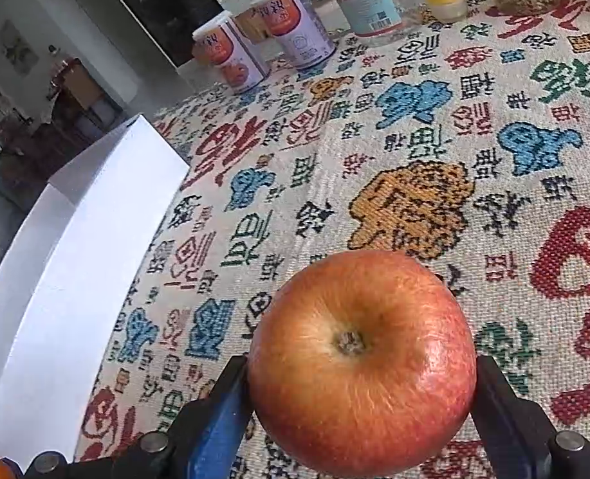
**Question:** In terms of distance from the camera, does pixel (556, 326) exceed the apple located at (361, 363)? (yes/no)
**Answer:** yes

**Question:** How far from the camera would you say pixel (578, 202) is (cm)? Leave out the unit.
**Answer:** 18

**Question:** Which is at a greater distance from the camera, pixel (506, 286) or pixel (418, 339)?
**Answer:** pixel (506, 286)

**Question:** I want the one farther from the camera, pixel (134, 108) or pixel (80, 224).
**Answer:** pixel (134, 108)

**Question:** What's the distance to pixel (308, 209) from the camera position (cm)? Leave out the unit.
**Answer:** 31

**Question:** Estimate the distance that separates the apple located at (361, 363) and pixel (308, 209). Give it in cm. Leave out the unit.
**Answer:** 23

